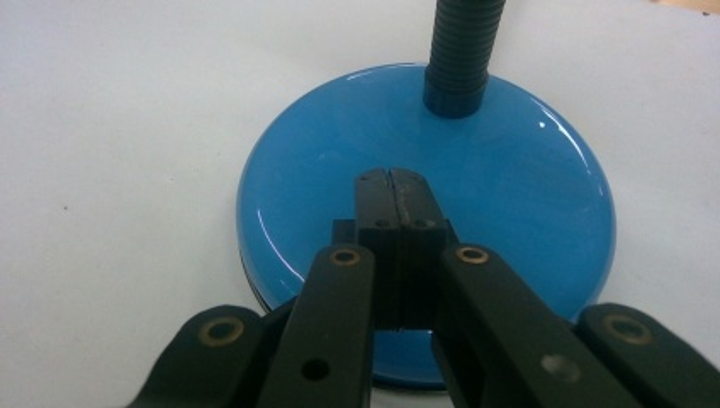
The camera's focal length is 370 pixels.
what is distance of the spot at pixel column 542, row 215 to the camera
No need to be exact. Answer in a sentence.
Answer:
The spot at pixel column 542, row 215 has a depth from the camera of 0.13 m.
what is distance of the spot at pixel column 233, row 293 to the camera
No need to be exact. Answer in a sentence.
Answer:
The spot at pixel column 233, row 293 has a depth from the camera of 0.14 m.
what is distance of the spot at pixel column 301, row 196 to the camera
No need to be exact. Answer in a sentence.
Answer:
The spot at pixel column 301, row 196 has a depth from the camera of 0.13 m.
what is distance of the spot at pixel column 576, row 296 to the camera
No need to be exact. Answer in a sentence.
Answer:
The spot at pixel column 576, row 296 has a depth from the camera of 0.11 m.
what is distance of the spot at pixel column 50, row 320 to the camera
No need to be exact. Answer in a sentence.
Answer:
The spot at pixel column 50, row 320 has a depth from the camera of 0.14 m.
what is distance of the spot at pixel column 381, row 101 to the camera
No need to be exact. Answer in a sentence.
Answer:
The spot at pixel column 381, row 101 has a depth from the camera of 0.16 m.
